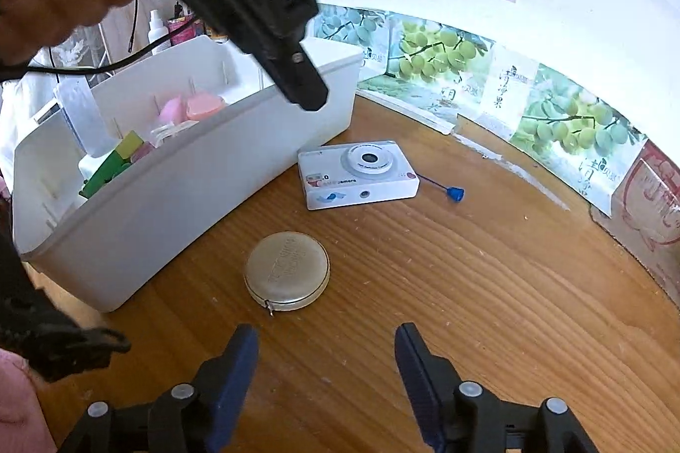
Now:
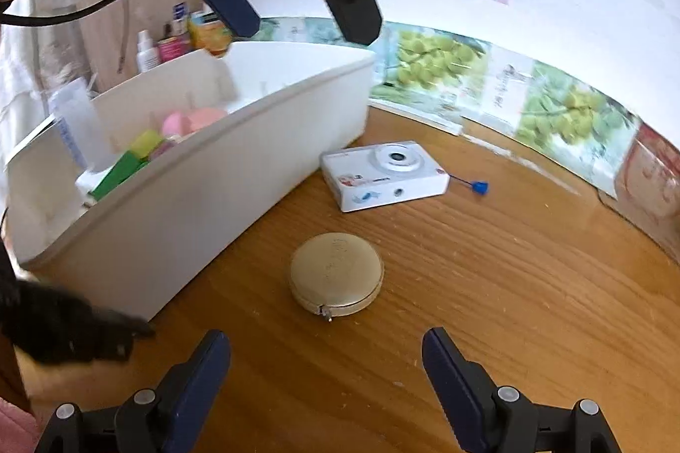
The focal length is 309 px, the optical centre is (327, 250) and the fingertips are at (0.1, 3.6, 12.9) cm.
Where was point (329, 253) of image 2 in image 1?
[278, 251]
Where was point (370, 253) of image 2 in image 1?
[319, 254]
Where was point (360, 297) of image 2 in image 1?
[303, 295]
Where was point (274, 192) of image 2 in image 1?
[249, 186]
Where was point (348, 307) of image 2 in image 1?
[290, 303]
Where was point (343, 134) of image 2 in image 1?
[322, 131]
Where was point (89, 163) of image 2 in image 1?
[89, 149]
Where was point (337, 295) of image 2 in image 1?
[280, 292]
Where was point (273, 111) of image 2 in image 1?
[256, 109]
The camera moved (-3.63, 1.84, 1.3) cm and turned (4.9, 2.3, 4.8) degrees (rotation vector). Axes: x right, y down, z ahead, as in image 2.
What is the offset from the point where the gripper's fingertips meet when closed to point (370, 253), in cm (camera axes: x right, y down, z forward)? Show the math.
In image 1: (319, 254)
Lens distortion: small
Without the rotation = (319, 254) rotated by (-4.9, -2.3, -4.8) degrees = (308, 282)
Parallax in x = 308 − 370 = -62 px
Pixels from centre = 308 − 327 = -19 px
Depth = (focal length × move right − pixels from centre × move ahead) / parallax = (309 × (-3.63) − (-19) × 1.3) / (-62) = (-1121.67 − (-24.7)) / (-62) = -1096.97 / (-62) = 17.7 cm
Right of the camera = (x − centre x) × depth / focal length = (370 − 327) × 17.7 / 309 = 2.5 cm
Down from the camera = (y − centre y) × depth / focal length = (253 − 250) × 17.7 / 309 = 0.2 cm
From the fingertips = (right, down, depth) − fingertips = (2.5, 0.2, 17.7) − (0.1, 3.6, 12.9) = (2.4, -3.4, 4.8) cm
Between the fingers? no
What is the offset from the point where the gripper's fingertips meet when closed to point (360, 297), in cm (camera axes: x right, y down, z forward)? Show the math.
In image 1: (303, 295)
Lens distortion: small
Without the rotation = (303, 295) rotated by (-4.9, -2.3, -4.8) degrees = (295, 325)
Parallax in x = 295 − 360 = -65 px
Pixels from centre = 295 − 327 = -32 px
Depth = (focal length × move right − pixels from centre × move ahead) / parallax = (309 × (-3.63) − (-32) × 1.3) / (-65) = (-1121.67 − (-41.6)) / (-65) = -1080.07 / (-65) = 16.6 cm
Right of the camera = (x − centre x) × depth / focal length = (360 − 327) × 16.6 / 309 = 1.8 cm
Down from the camera = (y − centre y) × depth / focal length = (297 − 250) × 16.6 / 309 = 2.5 cm
From the fingertips = (right, down, depth) − fingertips = (1.8, 2.5, 16.6) − (0.1, 3.6, 12.9) = (1.7, -1.1, 3.7) cm
Between the fingers? no
